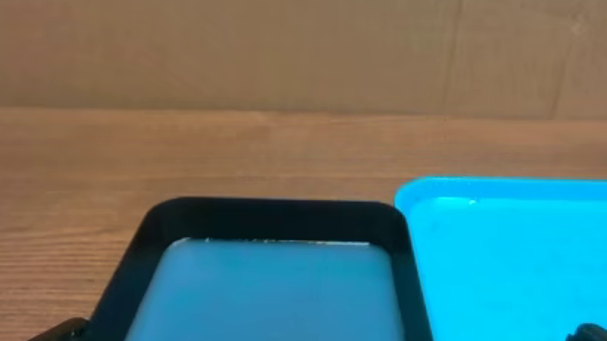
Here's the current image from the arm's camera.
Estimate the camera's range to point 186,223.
Looks like 14.8 in.
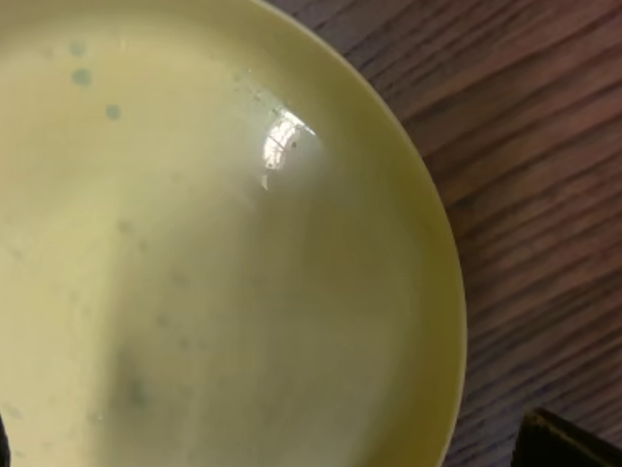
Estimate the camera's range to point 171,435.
Looks like 6.4 in.
